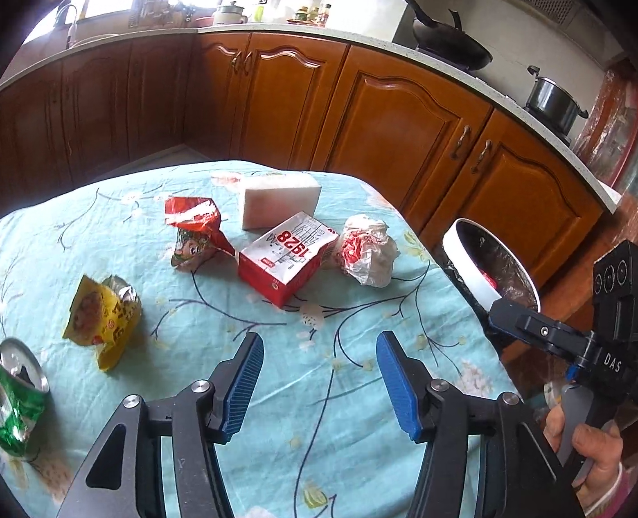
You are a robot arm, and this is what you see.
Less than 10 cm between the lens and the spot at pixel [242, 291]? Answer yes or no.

no

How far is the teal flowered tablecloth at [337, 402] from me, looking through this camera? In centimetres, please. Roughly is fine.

16 cm

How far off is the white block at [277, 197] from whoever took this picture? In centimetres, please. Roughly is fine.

25 cm

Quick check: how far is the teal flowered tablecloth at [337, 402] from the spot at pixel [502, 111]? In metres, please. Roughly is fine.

0.69 m

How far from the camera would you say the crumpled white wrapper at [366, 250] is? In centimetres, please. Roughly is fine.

21 cm

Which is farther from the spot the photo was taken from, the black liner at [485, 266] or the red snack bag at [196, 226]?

the black liner

